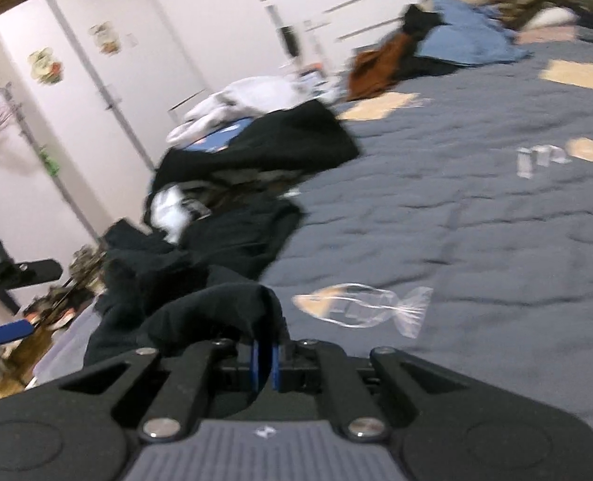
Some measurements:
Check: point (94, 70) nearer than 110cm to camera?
No.
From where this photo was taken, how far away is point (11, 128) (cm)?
About 158.6cm.
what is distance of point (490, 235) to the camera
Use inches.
About 12.9in.
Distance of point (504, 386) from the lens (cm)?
About 20.2cm.
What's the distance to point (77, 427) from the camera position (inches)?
About 1.9in.
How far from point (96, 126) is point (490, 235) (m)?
About 1.996m.
